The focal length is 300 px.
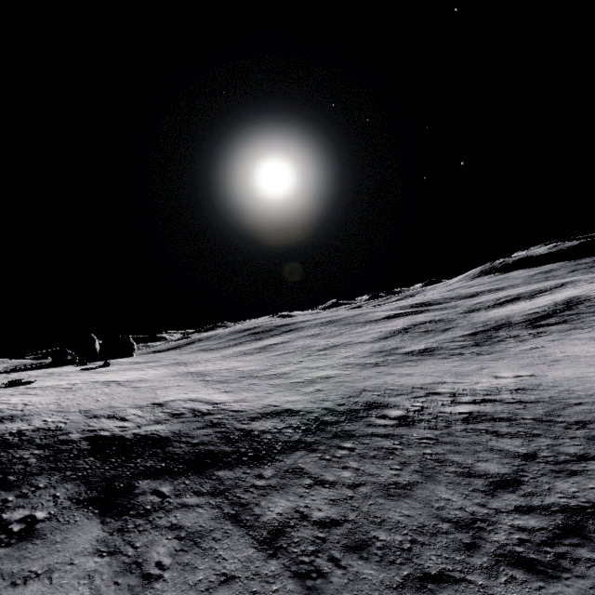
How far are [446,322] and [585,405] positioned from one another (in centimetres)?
3405

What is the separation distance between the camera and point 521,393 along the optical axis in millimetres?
16891

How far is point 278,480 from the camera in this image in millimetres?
12805

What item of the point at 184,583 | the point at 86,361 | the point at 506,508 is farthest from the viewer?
the point at 86,361

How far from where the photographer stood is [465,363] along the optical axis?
24531 mm

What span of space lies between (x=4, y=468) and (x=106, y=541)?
9119mm

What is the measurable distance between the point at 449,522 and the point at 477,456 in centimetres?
385

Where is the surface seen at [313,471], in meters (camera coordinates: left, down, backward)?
(-0.71, 7.64, -13.04)

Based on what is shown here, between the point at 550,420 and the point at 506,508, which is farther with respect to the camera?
the point at 550,420

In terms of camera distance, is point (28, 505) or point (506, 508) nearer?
point (506, 508)

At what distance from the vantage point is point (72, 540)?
10.5 metres

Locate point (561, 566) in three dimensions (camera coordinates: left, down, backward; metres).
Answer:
(-6.55, 6.69, -7.39)

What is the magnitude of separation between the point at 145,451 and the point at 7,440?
28.8 ft

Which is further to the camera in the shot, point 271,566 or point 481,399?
point 481,399

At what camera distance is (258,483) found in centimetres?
1273

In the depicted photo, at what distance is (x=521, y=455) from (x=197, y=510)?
1284 centimetres

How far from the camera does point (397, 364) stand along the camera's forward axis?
2772cm

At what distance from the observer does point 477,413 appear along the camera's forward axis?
15.6 metres

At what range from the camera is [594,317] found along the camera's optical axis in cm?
2977

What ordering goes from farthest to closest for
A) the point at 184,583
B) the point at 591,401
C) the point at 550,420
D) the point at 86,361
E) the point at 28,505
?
the point at 86,361 > the point at 591,401 > the point at 550,420 > the point at 28,505 > the point at 184,583

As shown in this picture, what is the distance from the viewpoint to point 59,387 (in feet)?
105

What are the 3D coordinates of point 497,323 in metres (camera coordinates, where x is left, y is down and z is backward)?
(-25.38, 3.24, -37.69)

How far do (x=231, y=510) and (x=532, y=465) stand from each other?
11375mm
